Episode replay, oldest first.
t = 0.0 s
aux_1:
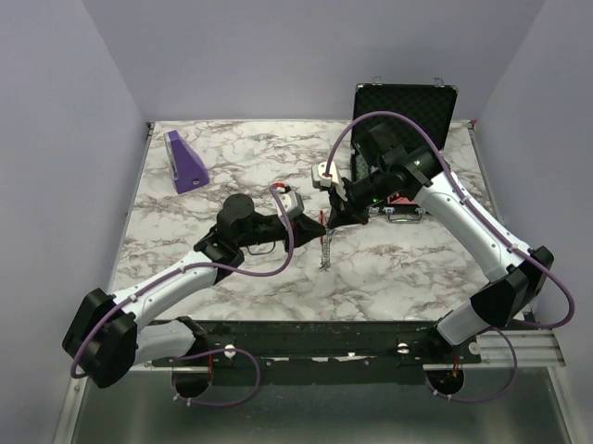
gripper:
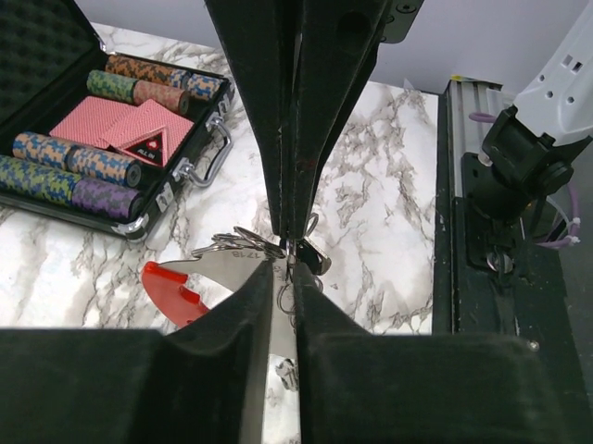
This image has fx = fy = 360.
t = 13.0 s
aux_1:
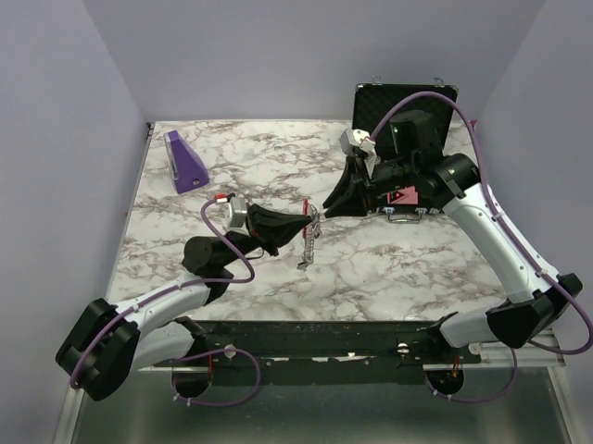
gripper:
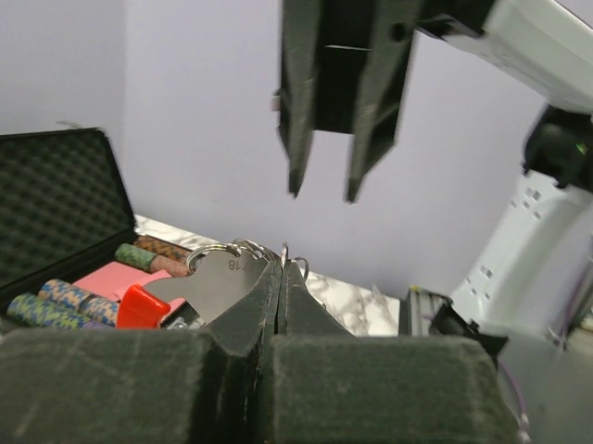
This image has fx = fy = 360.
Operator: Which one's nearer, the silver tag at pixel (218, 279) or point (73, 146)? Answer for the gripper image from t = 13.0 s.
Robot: Checking the silver tag at pixel (218, 279) against point (73, 146), the one with less depth is the silver tag at pixel (218, 279).
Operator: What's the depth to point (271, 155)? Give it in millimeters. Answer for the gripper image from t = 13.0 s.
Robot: Point (271, 155) lies at roughly 779 millimetres from the camera.
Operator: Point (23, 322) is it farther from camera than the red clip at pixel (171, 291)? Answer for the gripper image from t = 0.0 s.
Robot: Yes.
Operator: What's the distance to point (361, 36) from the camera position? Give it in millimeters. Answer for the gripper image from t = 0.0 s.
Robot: Point (361, 36) has a depth from the camera of 82 millimetres.
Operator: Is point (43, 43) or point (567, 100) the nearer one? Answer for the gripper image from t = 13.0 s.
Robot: Of point (43, 43) and point (567, 100), nearest the camera position is point (567, 100).
